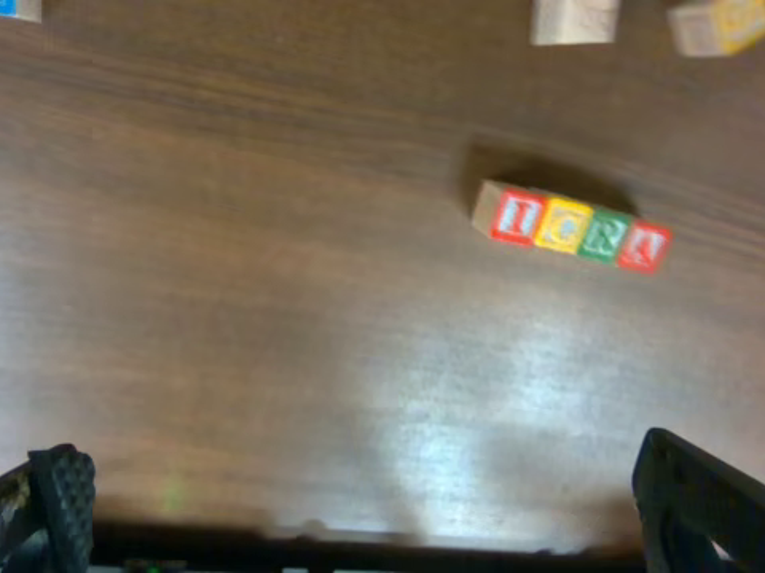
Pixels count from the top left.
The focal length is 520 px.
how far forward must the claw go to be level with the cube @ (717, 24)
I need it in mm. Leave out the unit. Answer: 242
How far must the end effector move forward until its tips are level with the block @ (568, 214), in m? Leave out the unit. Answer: 0.229
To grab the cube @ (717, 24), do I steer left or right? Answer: right
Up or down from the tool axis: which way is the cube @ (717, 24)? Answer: up
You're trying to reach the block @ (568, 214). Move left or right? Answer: right
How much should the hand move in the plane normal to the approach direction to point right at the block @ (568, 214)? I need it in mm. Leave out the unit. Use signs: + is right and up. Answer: 133, -25
